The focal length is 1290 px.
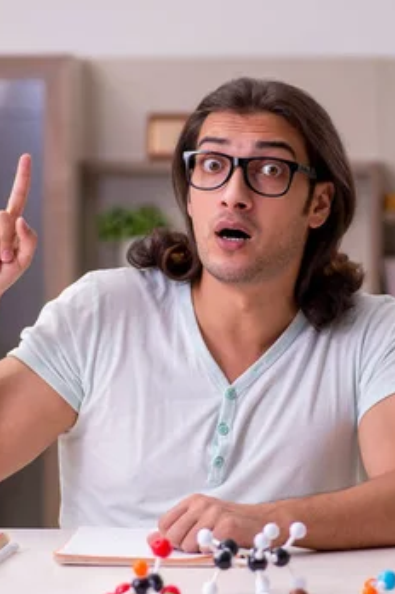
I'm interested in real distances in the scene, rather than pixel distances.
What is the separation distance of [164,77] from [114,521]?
3095 millimetres

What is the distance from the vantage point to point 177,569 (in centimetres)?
137

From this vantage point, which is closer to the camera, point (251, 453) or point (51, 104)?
point (251, 453)

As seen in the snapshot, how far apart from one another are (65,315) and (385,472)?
530 mm

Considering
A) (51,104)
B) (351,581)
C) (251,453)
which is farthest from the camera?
(51,104)

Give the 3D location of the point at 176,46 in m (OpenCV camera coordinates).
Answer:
(-0.08, -0.91, 4.74)

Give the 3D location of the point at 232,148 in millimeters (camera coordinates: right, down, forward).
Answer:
(51, -217, 1912)

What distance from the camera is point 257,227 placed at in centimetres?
191

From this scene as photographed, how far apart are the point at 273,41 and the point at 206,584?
371 cm

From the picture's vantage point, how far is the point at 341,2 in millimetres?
4695

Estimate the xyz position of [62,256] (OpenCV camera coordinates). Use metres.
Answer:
(-0.46, -0.14, 4.37)

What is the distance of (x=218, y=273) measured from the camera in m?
1.88

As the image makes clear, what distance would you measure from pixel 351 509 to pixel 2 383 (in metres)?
0.58

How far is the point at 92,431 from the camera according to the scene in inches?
74.0

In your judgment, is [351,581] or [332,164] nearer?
[351,581]

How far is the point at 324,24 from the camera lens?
469cm

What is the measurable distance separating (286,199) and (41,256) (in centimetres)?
255

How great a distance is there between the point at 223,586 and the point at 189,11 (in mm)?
3716

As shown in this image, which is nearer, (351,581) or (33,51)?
(351,581)

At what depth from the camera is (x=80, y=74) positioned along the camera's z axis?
184 inches

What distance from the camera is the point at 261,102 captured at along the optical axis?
1945 mm

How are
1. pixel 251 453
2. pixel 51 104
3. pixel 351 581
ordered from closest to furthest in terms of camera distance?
1. pixel 351 581
2. pixel 251 453
3. pixel 51 104

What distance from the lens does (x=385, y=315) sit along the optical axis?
6.37 ft
